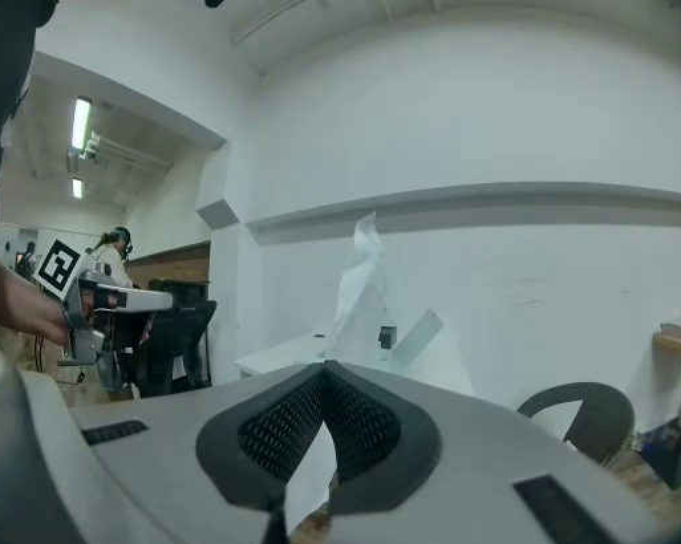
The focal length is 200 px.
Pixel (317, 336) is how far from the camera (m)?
1.097 metres
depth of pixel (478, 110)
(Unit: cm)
72.2 centimetres
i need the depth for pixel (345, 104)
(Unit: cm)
102.6 centimetres
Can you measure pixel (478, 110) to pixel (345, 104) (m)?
0.757 metres
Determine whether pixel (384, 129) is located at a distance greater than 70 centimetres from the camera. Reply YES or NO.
YES
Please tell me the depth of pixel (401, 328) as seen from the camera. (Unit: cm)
100.8 centimetres
